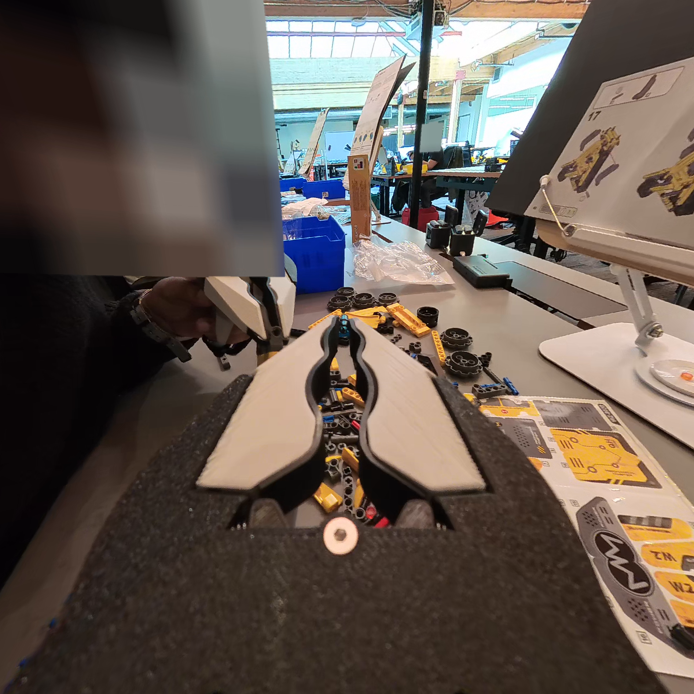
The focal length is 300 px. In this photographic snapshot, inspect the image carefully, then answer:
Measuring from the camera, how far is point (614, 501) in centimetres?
20.4

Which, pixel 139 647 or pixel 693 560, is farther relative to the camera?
pixel 693 560

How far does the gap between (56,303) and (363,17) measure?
7.025 meters

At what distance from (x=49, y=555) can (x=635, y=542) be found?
1.245ft

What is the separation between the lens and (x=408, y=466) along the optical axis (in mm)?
68

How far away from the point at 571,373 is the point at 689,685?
0.790 ft

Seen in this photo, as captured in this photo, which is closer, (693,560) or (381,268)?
(693,560)

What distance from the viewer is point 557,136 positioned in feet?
1.085

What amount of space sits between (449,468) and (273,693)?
4.8 centimetres

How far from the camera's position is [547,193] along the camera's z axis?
0.326 metres

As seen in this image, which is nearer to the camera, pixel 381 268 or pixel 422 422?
pixel 422 422

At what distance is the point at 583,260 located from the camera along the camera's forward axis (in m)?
2.607

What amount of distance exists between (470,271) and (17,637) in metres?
0.642

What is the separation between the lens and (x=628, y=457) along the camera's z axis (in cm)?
23.1

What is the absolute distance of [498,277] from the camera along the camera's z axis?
0.515 meters

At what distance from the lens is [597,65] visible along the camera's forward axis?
299mm

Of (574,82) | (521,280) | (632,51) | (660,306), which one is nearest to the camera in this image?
(632,51)

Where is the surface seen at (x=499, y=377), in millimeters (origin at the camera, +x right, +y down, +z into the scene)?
(168, 34, 323)

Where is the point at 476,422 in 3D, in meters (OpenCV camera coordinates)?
(0.035, 0.020, 0.079)

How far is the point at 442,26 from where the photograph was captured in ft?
15.733

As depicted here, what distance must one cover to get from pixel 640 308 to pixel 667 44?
0.230 metres

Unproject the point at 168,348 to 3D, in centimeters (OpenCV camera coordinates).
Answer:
(-19.8, 0.2, 32.9)

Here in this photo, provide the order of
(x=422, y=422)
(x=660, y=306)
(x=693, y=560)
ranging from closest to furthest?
1. (x=422, y=422)
2. (x=693, y=560)
3. (x=660, y=306)
